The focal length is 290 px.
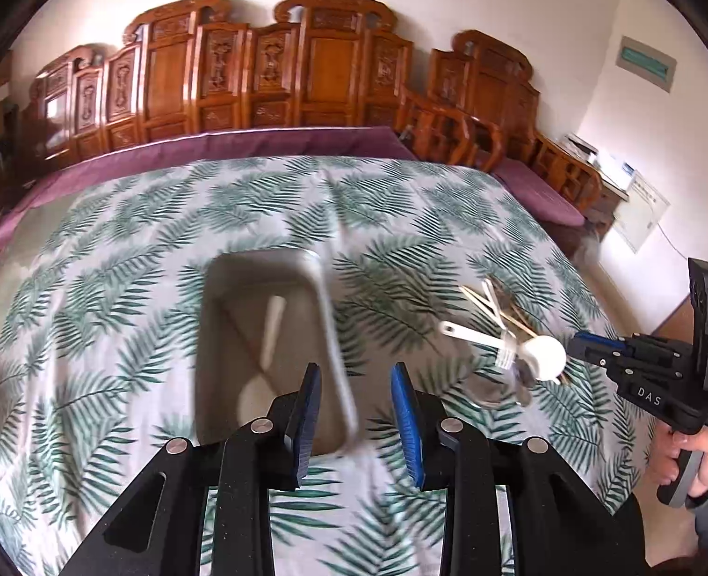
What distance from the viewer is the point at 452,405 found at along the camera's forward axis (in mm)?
263

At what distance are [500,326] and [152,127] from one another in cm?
142.1

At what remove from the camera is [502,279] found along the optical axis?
0.41 m

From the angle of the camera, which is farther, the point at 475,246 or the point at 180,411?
the point at 475,246

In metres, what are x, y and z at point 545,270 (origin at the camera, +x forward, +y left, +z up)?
(0.453, -0.359, 0.036)

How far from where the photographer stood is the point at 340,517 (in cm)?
18.0

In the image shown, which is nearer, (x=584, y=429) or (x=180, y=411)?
(x=180, y=411)

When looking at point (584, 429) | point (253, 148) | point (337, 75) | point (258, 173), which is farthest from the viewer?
point (337, 75)

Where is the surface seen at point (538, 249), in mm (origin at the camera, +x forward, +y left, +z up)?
(501, -379, 82)

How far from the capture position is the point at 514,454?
0.201ft

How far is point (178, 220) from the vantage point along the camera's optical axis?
0.39 meters

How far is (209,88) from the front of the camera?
2.846 ft

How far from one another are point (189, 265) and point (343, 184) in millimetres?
317

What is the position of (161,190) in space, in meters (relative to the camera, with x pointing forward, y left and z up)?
(0.448, 0.375, 0.193)

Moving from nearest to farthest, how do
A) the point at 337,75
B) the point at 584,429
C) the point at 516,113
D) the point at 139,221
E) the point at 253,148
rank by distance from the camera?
the point at 584,429
the point at 139,221
the point at 253,148
the point at 337,75
the point at 516,113

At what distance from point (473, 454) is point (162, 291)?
0.36 m

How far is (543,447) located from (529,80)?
5.902ft

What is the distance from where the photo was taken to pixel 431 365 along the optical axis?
0.963ft

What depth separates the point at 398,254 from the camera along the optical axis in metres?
0.41

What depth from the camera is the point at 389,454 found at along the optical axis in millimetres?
224

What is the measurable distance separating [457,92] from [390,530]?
1536 mm

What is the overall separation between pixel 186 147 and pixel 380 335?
1.02 m
